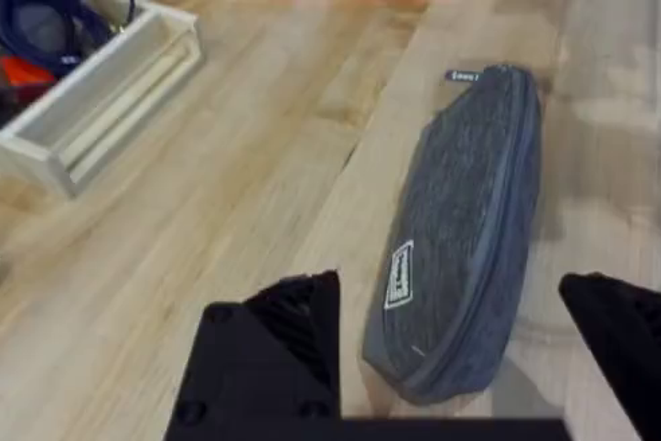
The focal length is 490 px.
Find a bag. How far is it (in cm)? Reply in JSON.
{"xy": [446, 300], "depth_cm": 22.6}
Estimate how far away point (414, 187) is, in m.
0.310
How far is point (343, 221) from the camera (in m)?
0.344
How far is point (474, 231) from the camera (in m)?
0.228
